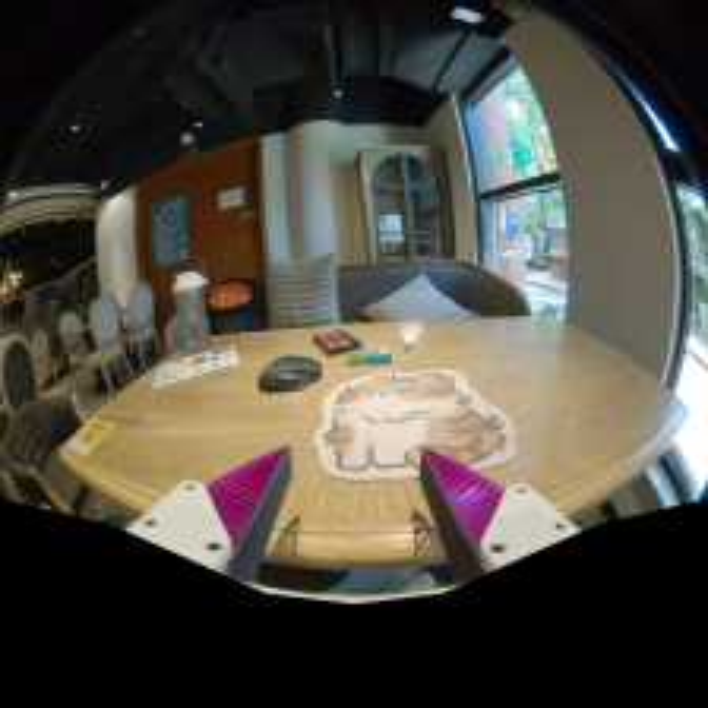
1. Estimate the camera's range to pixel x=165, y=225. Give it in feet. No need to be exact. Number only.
9
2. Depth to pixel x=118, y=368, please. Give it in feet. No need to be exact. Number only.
8
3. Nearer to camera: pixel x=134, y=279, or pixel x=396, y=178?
pixel x=396, y=178
